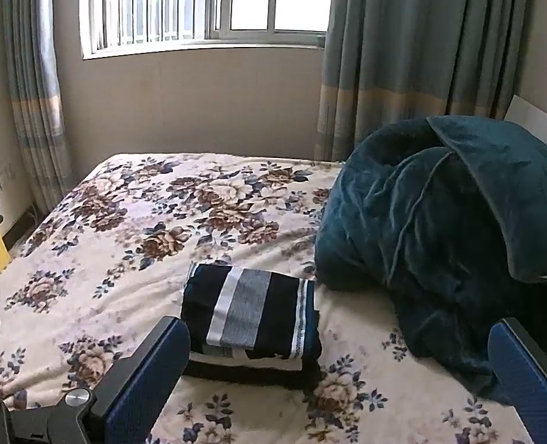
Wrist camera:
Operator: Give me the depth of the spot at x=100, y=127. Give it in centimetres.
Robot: 199.0 cm
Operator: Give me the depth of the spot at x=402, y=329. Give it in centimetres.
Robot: 90.3 cm
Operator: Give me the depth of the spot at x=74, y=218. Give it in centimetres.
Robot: 134.4 cm
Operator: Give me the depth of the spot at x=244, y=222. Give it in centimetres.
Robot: 128.8 cm
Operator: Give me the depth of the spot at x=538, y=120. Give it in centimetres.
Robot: 124.6 cm
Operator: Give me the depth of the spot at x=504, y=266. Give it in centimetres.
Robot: 84.8 cm
